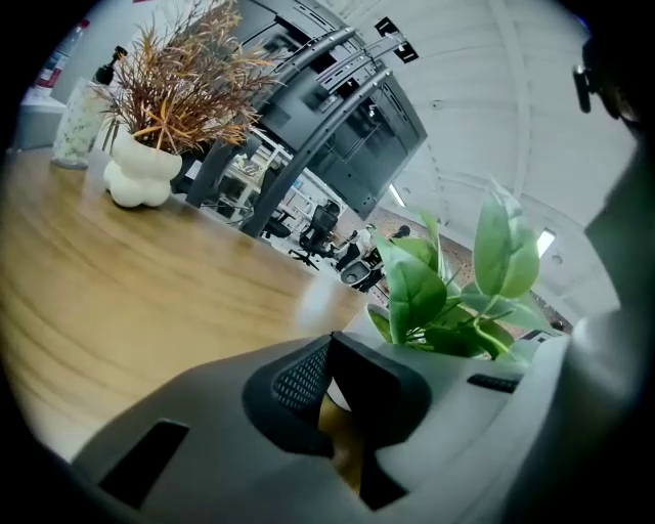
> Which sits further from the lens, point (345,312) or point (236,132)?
point (345,312)
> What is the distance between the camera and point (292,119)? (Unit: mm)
~399 mm
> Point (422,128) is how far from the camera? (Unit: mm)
~628 mm
